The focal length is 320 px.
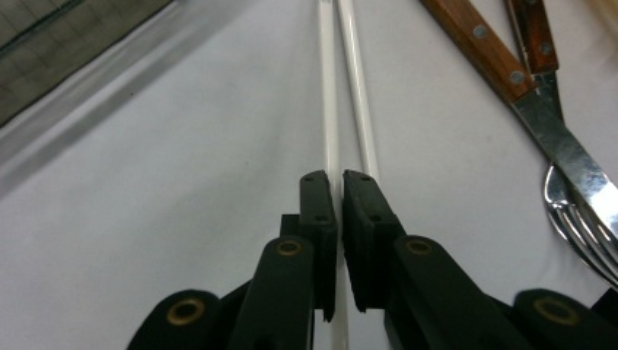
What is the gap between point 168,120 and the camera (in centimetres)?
14.8

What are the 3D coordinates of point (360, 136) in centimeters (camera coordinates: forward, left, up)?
(15.1, -2.5, 1.9)

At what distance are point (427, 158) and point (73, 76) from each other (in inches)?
6.74

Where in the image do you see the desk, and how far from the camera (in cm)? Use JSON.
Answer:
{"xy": [181, 204], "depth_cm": 14.4}

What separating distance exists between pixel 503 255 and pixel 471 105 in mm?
74

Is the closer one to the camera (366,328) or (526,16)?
(366,328)

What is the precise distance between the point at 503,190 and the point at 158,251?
163 mm

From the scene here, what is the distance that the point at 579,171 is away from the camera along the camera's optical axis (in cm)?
14.6

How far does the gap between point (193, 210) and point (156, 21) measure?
0.094 meters

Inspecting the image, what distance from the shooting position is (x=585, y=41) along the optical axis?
6.40 inches

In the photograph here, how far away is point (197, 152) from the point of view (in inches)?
5.78

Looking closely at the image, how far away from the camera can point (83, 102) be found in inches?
5.78

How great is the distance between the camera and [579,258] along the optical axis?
0.487ft

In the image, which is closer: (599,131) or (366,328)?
(366,328)

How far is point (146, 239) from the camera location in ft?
0.462

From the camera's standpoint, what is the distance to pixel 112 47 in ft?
0.487

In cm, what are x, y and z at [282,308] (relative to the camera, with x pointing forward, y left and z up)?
(5.2, 0.4, -2.2)
